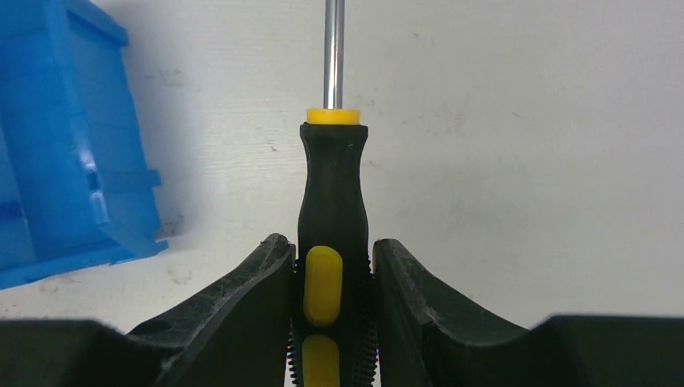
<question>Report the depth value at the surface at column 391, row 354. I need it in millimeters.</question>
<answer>~102 millimeters</answer>
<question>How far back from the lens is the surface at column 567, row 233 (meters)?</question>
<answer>~0.421 meters</answer>
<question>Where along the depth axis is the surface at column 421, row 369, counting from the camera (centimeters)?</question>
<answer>~6.8 centimeters</answer>
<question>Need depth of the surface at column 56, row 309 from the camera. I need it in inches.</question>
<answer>~16.5 inches</answer>
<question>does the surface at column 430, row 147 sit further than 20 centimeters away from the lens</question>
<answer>yes</answer>
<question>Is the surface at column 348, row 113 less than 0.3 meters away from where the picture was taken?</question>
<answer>yes</answer>
